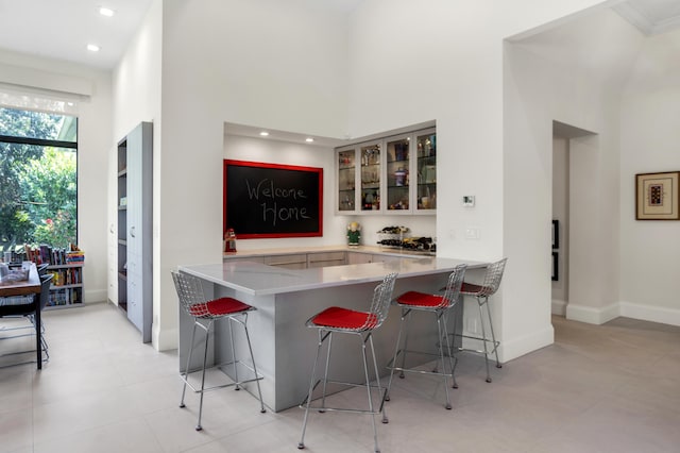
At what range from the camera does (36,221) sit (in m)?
6.01

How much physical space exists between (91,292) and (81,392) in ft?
12.2

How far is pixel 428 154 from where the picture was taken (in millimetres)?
4641

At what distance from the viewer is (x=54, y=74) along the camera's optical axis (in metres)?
5.84

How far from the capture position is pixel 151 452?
2.26 meters

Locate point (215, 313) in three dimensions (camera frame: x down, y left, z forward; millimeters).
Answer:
(556, 801, 2639)

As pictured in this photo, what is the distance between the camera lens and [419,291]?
144 inches

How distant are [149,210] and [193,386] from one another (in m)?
1.99

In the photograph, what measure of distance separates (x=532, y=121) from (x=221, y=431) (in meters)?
3.75

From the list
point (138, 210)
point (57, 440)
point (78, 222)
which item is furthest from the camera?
point (78, 222)

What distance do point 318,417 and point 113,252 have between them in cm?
470

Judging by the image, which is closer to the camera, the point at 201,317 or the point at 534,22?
the point at 201,317

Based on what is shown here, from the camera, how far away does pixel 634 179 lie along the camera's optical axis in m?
5.25

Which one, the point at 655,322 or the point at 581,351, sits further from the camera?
the point at 655,322

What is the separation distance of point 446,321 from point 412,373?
70cm

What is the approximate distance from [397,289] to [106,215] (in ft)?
16.9

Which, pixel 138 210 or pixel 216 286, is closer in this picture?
pixel 216 286

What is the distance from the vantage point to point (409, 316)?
3533mm

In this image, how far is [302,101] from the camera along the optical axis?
499 cm

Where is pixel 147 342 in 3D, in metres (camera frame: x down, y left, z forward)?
(1.20, 1.99, 4.25)

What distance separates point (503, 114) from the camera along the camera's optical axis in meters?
3.68

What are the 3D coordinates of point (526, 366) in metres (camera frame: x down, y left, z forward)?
(1.23, -1.64, 3.61)

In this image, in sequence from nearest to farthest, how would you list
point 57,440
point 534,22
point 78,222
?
point 57,440
point 534,22
point 78,222
